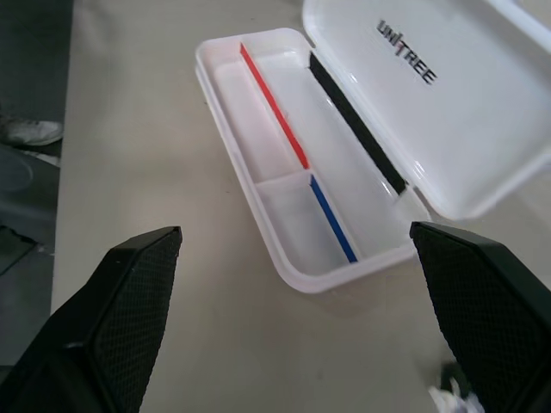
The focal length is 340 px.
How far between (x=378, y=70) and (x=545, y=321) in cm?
18.9

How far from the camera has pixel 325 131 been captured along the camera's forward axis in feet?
0.801

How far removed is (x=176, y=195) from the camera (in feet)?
0.704

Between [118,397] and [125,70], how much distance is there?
27.2 centimetres

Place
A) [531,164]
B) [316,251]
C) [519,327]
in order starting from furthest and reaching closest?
[316,251], [531,164], [519,327]

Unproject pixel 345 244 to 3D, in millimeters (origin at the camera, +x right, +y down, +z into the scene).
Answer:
(44, 22, 198)

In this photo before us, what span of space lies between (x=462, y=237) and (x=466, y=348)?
0.025 meters

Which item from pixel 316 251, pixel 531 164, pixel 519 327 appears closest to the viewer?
pixel 519 327

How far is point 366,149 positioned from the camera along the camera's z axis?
228 millimetres

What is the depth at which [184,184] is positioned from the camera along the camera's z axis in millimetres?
219

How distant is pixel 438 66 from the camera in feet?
0.579

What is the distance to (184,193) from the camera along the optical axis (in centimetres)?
21.6

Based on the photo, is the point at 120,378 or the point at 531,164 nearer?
the point at 120,378

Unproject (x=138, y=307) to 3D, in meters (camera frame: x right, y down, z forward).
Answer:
(-0.027, 0.021, 0.070)

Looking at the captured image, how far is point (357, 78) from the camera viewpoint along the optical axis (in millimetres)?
228

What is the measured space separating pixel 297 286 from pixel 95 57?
25.4 centimetres

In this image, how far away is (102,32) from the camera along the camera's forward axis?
11.72 inches

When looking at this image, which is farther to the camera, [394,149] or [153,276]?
[394,149]

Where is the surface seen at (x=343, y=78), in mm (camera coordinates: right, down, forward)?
(51, -89, 237)

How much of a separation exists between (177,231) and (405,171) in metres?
0.151

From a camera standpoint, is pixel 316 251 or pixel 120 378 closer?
pixel 120 378

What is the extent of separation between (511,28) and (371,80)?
8.6 cm

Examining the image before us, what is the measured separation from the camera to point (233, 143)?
0.213 metres
